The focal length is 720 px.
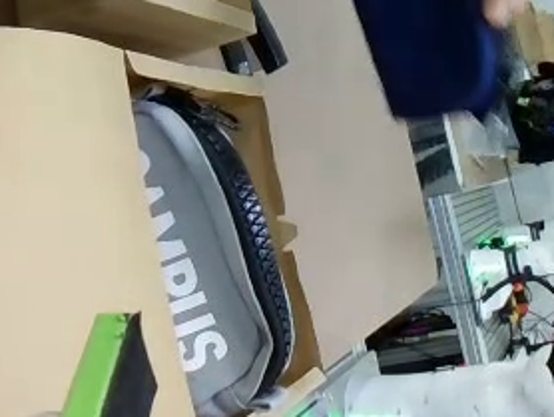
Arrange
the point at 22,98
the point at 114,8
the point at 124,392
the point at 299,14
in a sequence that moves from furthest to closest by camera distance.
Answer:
the point at 299,14, the point at 114,8, the point at 22,98, the point at 124,392

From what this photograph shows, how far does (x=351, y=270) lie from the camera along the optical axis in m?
0.868

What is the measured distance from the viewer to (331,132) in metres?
0.904

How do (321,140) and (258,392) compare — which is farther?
(321,140)

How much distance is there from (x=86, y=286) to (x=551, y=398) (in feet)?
2.592

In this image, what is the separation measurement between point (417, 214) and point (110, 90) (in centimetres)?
85.9

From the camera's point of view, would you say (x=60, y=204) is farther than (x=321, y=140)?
No

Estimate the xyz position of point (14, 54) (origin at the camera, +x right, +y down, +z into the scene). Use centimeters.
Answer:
(-12.6, -7.1, 32.5)

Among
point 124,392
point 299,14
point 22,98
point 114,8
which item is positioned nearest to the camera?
point 124,392

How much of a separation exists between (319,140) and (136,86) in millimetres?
452

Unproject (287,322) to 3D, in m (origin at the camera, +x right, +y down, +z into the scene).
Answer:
(0.007, 0.074, 0.465)

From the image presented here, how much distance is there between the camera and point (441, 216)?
2084 millimetres

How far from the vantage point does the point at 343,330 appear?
81.7 centimetres

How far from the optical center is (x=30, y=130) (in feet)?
1.073

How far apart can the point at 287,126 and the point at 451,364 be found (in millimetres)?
1596

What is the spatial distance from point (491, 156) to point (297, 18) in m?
1.597

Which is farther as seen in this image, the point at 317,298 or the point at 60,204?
the point at 317,298

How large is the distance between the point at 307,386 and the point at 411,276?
57.6 cm

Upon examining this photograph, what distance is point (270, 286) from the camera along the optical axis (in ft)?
1.483

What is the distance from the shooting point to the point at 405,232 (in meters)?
1.096

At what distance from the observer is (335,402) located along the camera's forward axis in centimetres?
105.0

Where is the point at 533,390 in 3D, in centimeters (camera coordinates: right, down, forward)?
(35.3, 26.0, 95.0)

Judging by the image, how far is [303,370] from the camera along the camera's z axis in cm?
55.1
